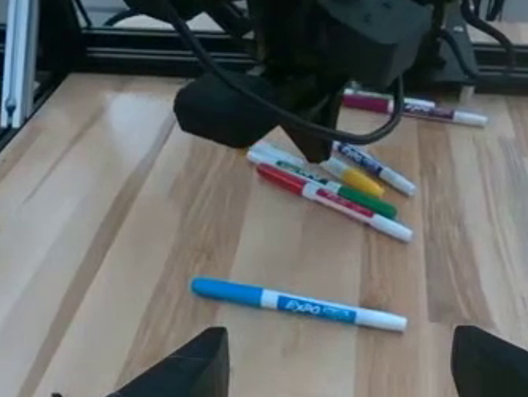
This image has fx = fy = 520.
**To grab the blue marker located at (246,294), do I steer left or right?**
left

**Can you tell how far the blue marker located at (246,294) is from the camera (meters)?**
0.323

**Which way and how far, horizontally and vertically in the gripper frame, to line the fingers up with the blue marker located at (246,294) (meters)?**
left: 0.039, down: 0.081

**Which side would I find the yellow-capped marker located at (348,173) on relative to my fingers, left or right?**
right

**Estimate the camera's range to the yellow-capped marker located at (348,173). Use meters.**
0.405

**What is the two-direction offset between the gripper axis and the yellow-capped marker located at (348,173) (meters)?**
right: 0.033, down: 0.027

